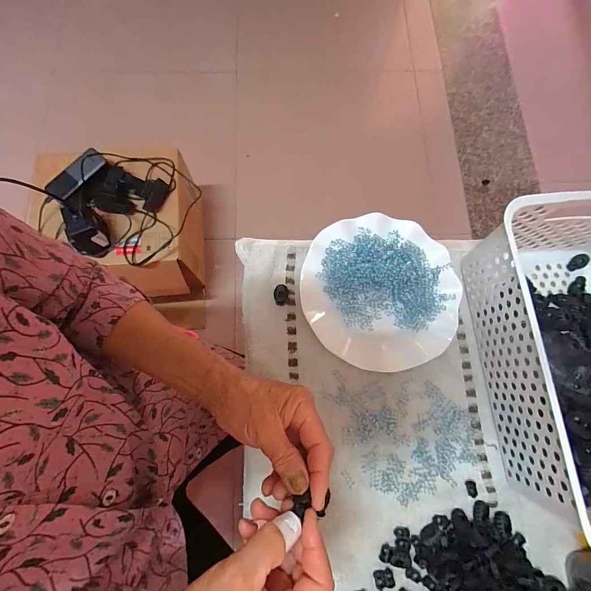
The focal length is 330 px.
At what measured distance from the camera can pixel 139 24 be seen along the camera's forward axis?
1.29 m

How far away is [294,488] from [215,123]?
1622 mm

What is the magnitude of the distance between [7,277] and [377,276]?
337mm

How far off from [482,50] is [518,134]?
14.21 inches

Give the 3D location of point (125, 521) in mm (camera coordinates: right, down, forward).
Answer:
(-147, 196, 288)

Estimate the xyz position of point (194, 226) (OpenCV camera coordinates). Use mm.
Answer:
(-252, -173, 828)

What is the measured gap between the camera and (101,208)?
2.299 ft

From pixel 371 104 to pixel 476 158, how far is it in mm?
536

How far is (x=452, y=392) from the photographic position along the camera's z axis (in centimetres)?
38.2

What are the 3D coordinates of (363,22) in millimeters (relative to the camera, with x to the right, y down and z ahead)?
(245, -979, 1191)

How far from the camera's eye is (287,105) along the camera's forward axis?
1.50 meters

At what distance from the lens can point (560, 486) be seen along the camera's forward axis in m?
0.28

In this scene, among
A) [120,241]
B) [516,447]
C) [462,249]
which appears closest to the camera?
[516,447]

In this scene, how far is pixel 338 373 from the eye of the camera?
0.38 metres

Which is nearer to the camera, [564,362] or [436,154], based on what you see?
[564,362]

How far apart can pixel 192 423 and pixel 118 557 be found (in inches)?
5.86

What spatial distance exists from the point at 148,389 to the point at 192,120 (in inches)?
58.84

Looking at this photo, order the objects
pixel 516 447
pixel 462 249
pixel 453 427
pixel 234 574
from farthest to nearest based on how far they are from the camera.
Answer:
pixel 462 249 > pixel 453 427 > pixel 516 447 > pixel 234 574

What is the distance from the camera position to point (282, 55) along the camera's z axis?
1.35 metres

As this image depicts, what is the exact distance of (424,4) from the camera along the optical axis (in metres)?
1.07

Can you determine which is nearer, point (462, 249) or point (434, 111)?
point (462, 249)

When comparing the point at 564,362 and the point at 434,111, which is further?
the point at 434,111

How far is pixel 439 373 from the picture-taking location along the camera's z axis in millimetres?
386
